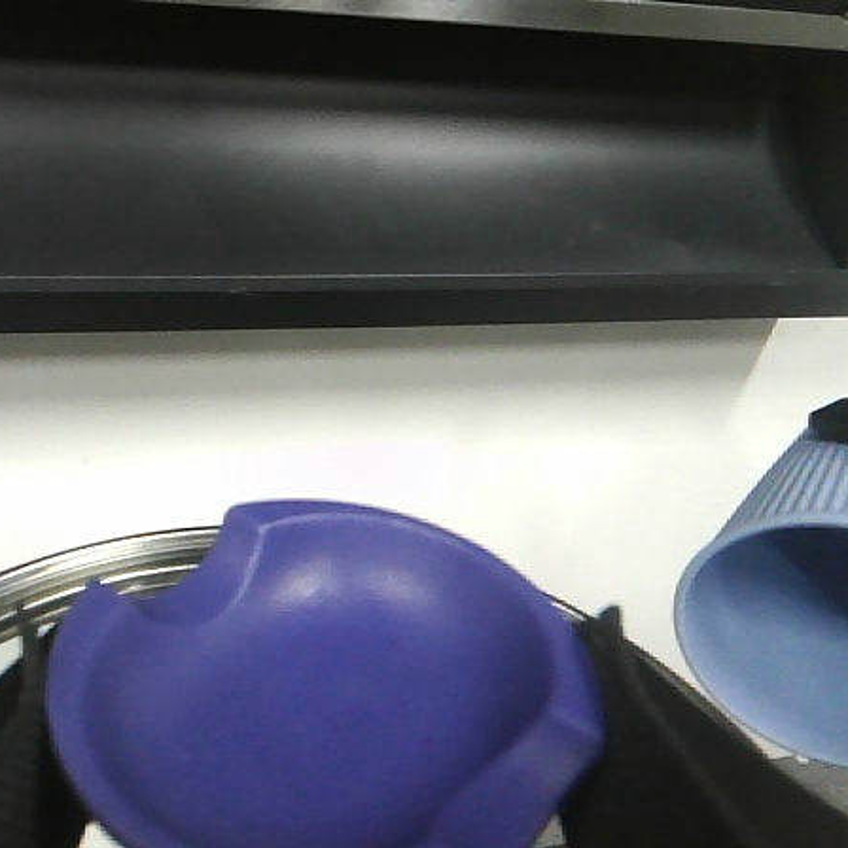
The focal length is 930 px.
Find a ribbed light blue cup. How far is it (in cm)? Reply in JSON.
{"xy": [811, 606], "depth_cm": 29.5}
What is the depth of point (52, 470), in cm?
42.7
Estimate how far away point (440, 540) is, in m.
0.125
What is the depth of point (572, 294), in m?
0.401
